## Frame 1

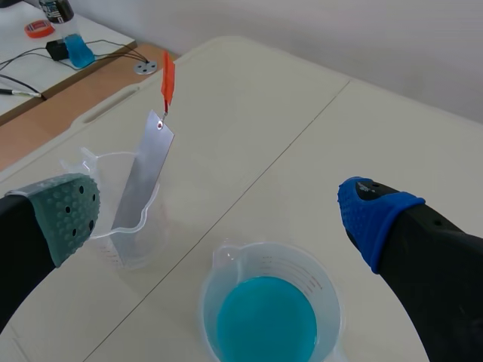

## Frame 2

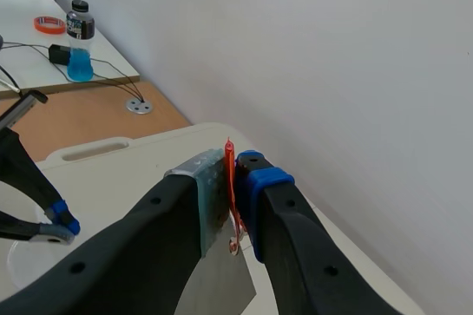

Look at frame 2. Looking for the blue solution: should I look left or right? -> Left.
